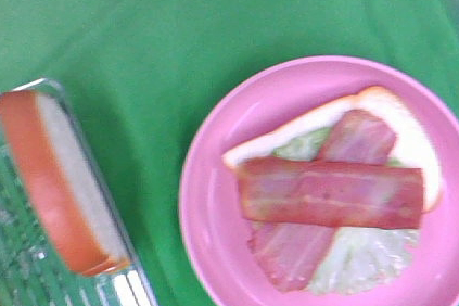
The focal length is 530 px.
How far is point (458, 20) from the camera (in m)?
0.40
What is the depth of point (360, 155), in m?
0.36
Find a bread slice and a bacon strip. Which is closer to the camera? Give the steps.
Bread slice: at (56, 175), depth ≈ 24.4 cm
Bacon strip: at (281, 191), depth ≈ 35.7 cm
Compare the depths: 24.4 < 35.7
Closer to the camera: bread slice
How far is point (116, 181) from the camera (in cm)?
38.1
